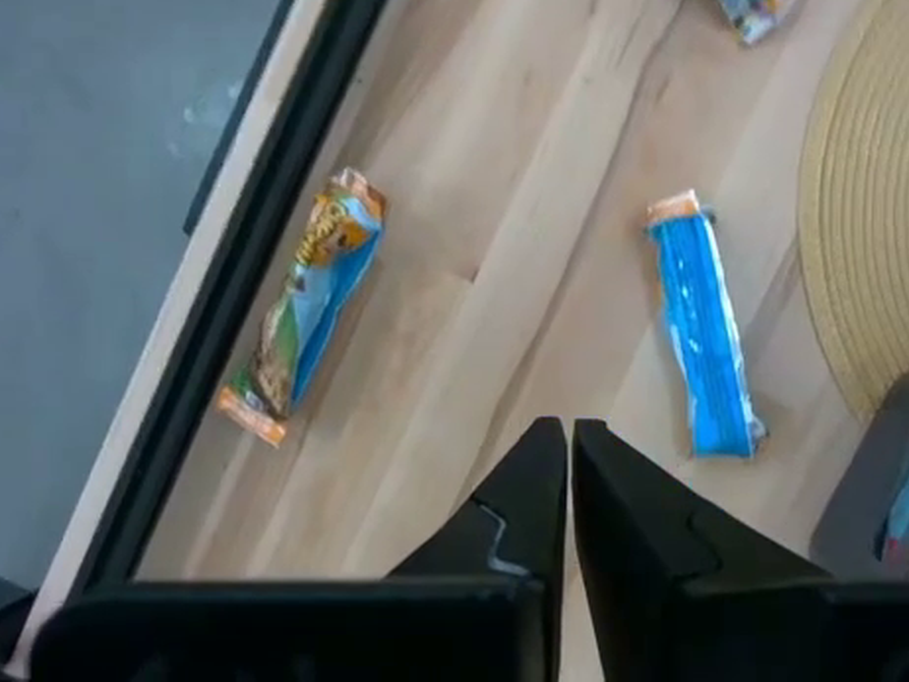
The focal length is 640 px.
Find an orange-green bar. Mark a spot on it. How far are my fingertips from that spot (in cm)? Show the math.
Where the fingertips would meet: at (568, 445), depth: about 11.0 cm
Orange-green bar: at (303, 307), depth: about 29.4 cm
Ahead = object depth - fingertip depth = 29.4 - 11.0 = 18.4 cm
Right of the fingertips: about -10.5 cm
Down from the fingertips: about -3.1 cm
Total distance = sqrt(ahead^2 + right^2 + down^2) = sqrt(18.4^2 + (-10.5)^2 + (-3.1)^2) = 21.4 cm
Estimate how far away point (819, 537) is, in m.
0.31
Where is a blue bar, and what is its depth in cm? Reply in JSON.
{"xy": [701, 329], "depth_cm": 28.7}
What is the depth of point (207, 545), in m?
0.33
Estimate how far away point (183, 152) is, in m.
1.16
